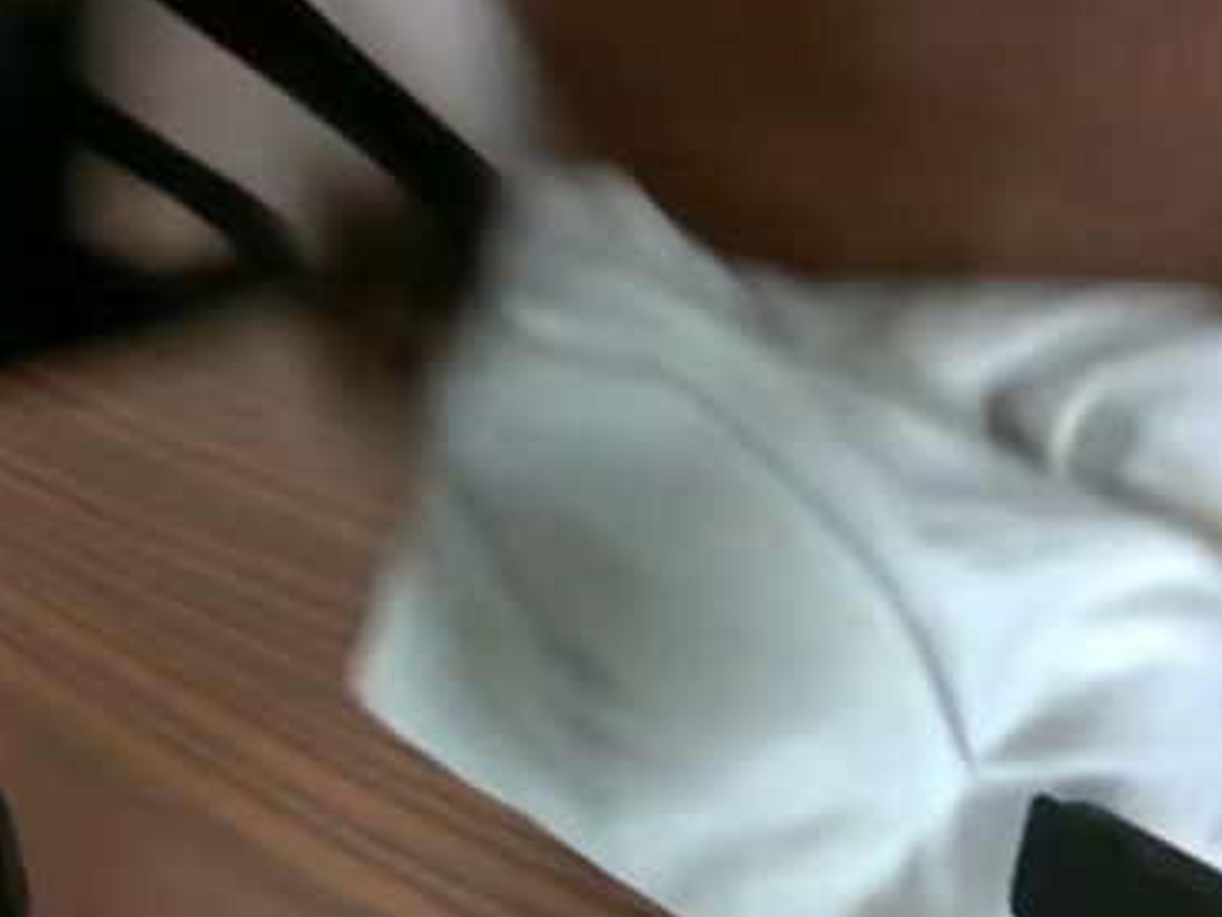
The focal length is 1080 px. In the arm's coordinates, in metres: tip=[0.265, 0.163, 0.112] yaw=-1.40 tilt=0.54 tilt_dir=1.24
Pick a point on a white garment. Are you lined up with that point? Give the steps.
White garment: at (881, 559)
Where the gripper would land: (851, 540)
Offset right in the picture ≈ 0.006 m
Offset up in the picture ≈ -0.002 m
Picture right, in the arm's axes = (cos(yaw), sin(yaw)) = (cos(-1.40), sin(-1.40)) = (0.170, -0.985)
Picture up, in the arm's axes = (-sin(yaw), cos(yaw)) = (0.985, 0.170)
Move = offset right × picture right + offset up × picture up = 0.006 × (0.170, -0.985) + (-0.002) × (0.985, 0.170) = (-0.001, -0.006) m
New position = tip + move = (0.265, 0.163) + (-0.001, -0.006) = (0.264, 0.157) m
Length of the move = √((-0.001)² + (-0.006)²) = 0.006 m
Lined up (within 0.02 m)? 0.006 < 0.02, so yes
